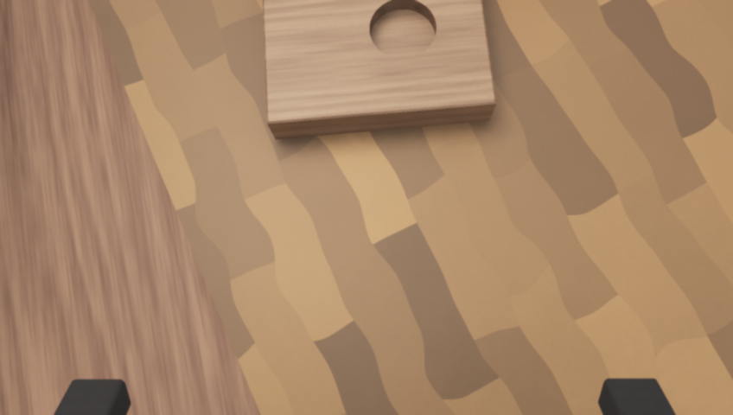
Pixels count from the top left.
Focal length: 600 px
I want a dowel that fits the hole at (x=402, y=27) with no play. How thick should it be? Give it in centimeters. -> 2.0
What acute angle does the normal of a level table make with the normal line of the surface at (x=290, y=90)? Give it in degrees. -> 0
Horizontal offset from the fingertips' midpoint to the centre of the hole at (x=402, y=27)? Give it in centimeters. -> 10.0
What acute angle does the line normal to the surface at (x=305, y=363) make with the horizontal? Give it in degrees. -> 90
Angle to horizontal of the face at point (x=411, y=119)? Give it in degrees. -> 90
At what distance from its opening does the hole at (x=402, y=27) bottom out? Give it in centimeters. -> 0.6
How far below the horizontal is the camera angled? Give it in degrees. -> 76
